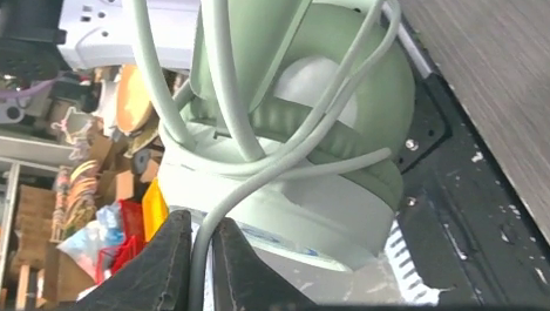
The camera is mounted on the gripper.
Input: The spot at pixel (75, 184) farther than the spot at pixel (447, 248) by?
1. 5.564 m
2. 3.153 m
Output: 2. 3.153 m
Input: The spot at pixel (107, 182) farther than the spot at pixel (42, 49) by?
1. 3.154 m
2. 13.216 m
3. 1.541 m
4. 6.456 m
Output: 1. 3.154 m
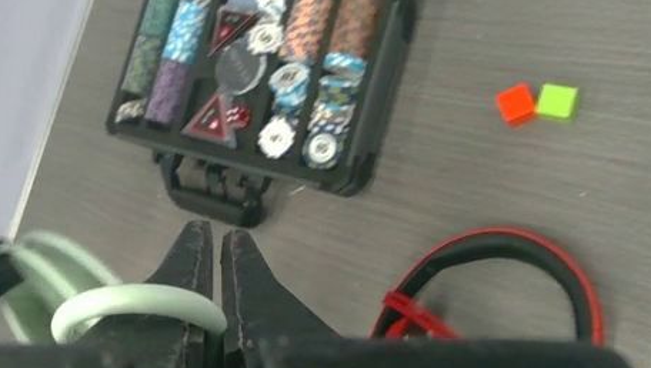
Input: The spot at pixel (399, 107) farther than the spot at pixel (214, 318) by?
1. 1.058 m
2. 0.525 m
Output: 2. 0.525 m
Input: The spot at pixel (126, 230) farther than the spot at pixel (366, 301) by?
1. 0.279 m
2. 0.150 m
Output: 2. 0.150 m
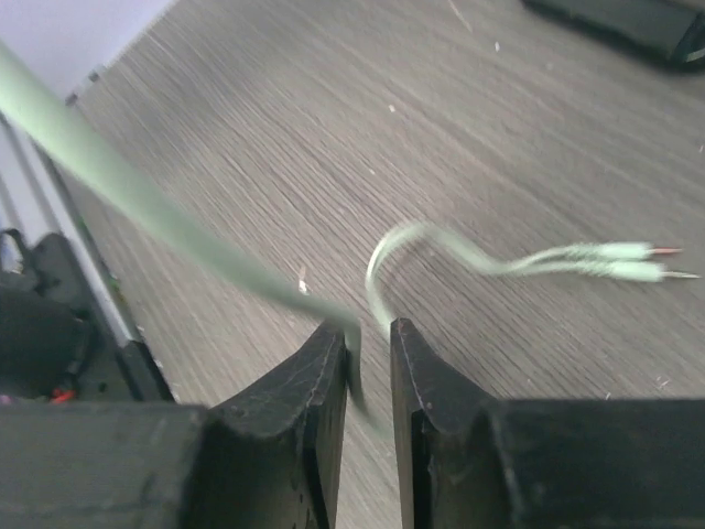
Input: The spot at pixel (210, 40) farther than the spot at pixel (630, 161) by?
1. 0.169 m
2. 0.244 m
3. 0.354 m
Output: 1. 0.169 m
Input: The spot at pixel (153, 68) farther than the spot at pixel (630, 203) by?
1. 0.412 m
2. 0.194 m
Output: 2. 0.194 m
